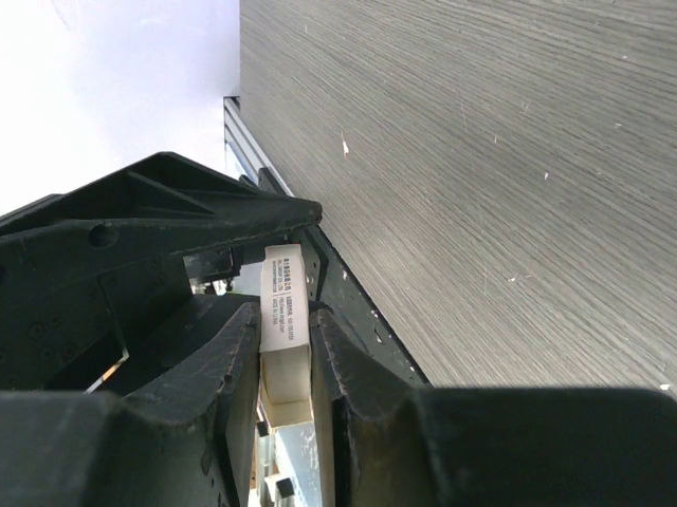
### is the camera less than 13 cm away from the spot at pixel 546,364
No.

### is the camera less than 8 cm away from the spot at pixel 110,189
No.

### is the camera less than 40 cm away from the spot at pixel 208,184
Yes.

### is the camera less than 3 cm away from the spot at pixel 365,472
No.

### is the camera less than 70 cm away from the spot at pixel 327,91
Yes.

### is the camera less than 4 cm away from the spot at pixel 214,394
No.

